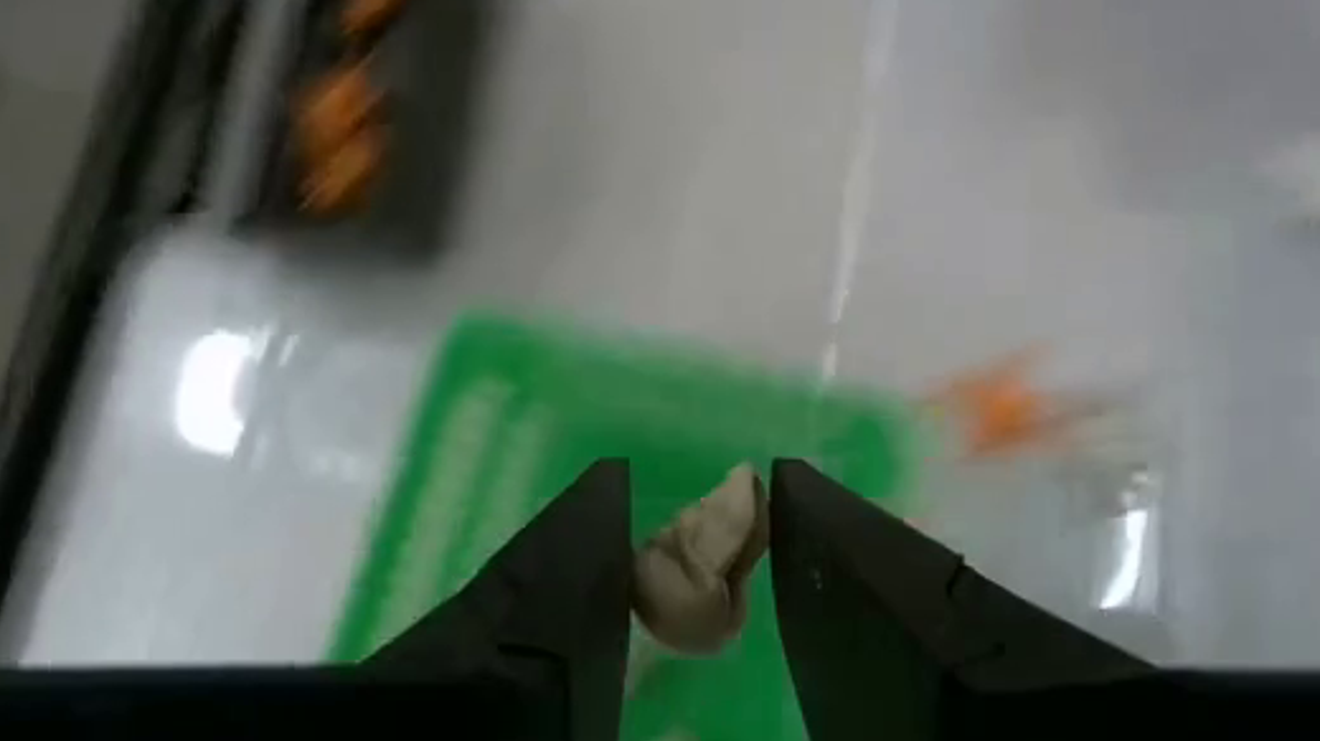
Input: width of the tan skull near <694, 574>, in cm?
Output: 1.4 cm
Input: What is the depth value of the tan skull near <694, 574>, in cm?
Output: 10.7 cm
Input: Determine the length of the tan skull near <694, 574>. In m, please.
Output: 0.022 m
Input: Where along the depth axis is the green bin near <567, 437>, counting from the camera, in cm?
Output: 23.3 cm
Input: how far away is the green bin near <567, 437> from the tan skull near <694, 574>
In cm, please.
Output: 12.9 cm
